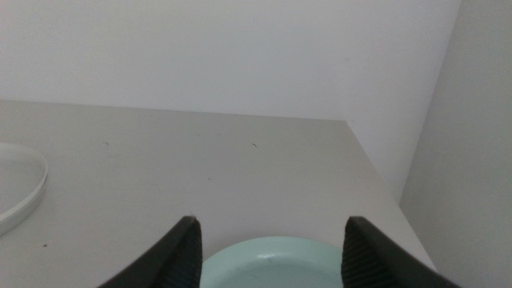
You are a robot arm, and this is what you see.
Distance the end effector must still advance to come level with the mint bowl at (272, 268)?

The mint bowl at (272, 268): 16.8 cm.

